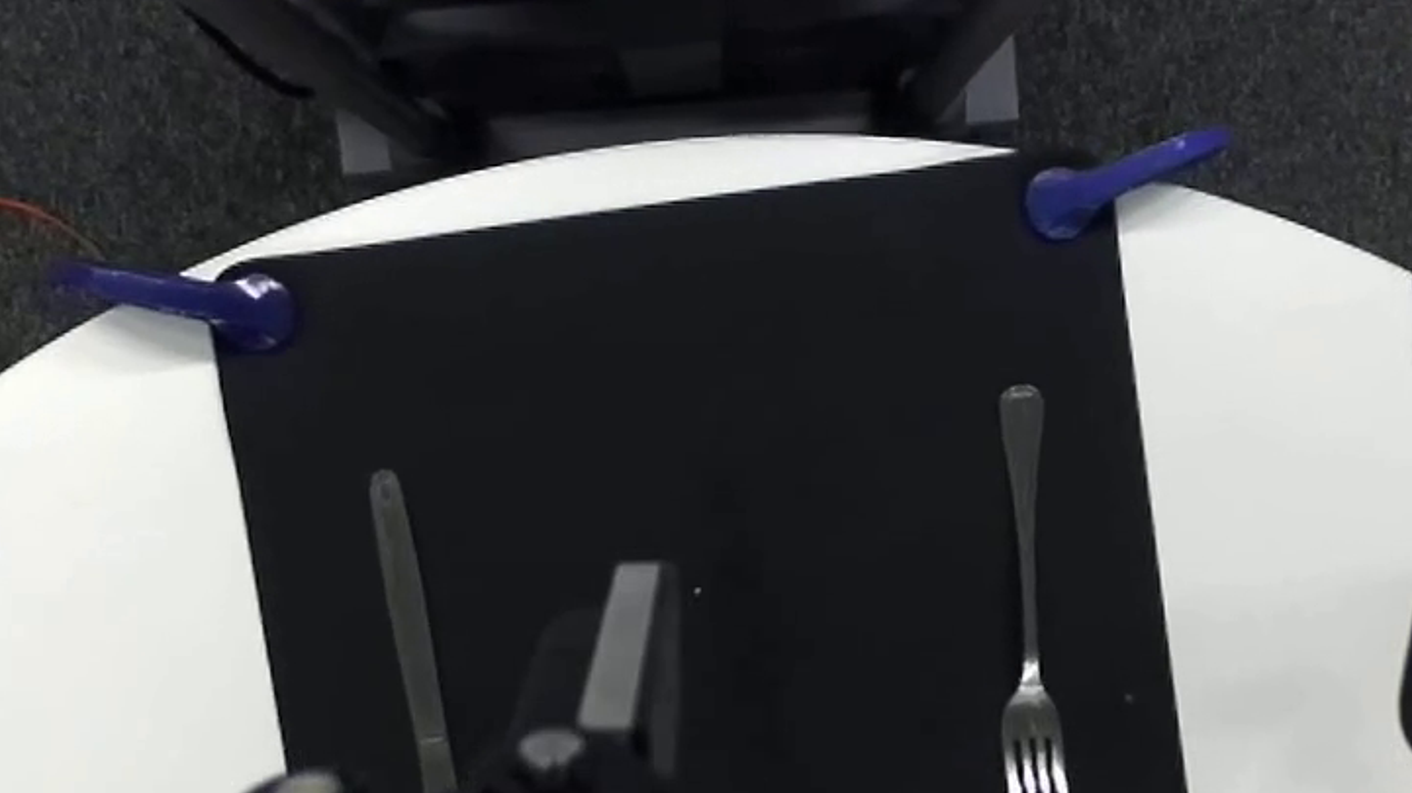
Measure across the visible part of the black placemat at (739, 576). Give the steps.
Physical span: about 35.4 cm
Edge pixels: (267, 636), (1150, 525)
Apparent span = sqrt((1150 - 267)^2 + (636 - 525)^2) = 890 px
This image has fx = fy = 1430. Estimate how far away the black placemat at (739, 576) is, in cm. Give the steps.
Distance = focal length * physical span / apparent span = 1430 * 35.4 / 890 = 56.9 cm
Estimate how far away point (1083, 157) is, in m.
0.564
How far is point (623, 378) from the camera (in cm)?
56.3
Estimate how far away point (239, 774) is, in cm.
57.1
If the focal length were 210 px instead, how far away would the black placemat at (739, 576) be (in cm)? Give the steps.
Distance = focal length * physical span / apparent span = 210 * 35.4 / 890 = 8.4 cm
